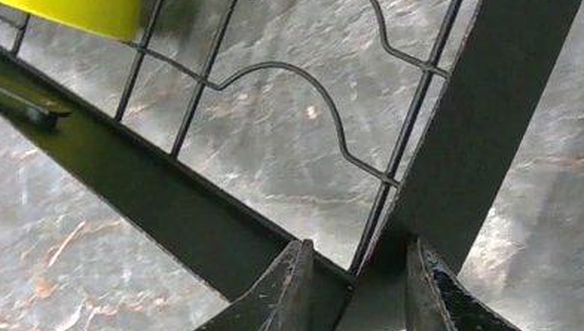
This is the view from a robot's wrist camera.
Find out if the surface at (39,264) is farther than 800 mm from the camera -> Nope
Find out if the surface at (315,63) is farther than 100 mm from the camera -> Yep
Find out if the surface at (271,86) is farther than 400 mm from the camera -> Nope
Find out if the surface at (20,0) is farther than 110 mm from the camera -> Yep
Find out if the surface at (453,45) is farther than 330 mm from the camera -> Nope
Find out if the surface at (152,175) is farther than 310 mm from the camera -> Nope
